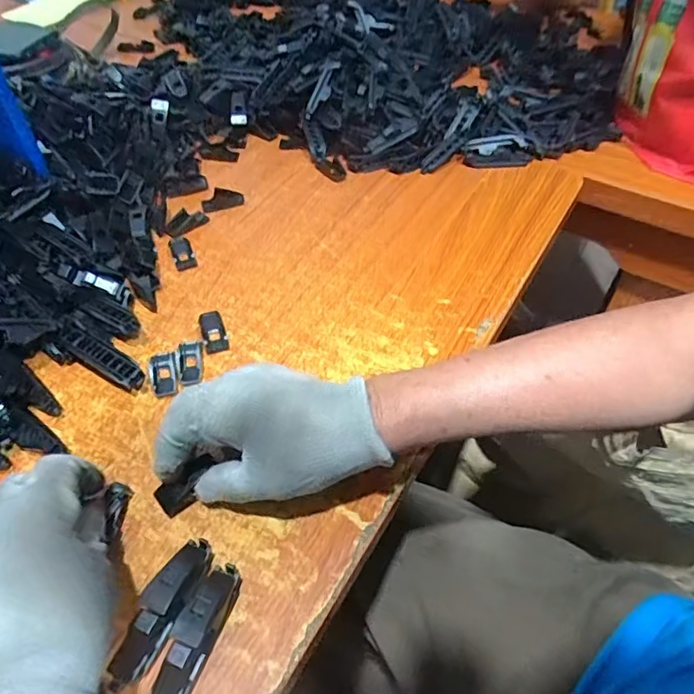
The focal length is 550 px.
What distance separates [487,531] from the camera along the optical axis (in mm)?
458

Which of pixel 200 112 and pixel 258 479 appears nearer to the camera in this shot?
pixel 258 479

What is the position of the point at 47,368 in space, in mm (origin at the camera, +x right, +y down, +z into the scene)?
(-231, 16, 424)

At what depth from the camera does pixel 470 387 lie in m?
0.32

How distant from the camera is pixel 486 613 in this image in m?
0.40

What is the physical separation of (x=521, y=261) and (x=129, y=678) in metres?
0.43

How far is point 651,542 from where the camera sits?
46.5 centimetres

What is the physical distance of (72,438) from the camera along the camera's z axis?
38.6 cm

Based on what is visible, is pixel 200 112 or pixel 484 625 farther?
pixel 200 112

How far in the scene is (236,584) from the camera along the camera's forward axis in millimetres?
317

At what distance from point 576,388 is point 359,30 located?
56.9cm

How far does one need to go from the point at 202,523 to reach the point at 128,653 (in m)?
0.08

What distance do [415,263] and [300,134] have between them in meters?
0.23

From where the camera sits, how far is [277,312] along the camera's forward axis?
0.46 metres

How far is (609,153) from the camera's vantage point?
62.6 centimetres

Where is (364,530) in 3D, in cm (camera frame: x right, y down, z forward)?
(1.1, 11.4, 34.2)

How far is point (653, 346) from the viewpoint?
0.31m

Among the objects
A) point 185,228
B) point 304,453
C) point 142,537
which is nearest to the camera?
point 304,453

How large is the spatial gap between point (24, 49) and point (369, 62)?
39.6 centimetres

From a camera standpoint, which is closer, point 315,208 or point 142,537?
point 142,537

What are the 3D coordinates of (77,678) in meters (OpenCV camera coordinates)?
(-0.112, 0.138, 0.230)

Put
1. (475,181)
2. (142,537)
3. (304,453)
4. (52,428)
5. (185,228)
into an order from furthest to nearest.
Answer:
(475,181) > (185,228) > (52,428) > (142,537) > (304,453)

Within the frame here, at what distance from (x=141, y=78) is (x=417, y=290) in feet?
1.40
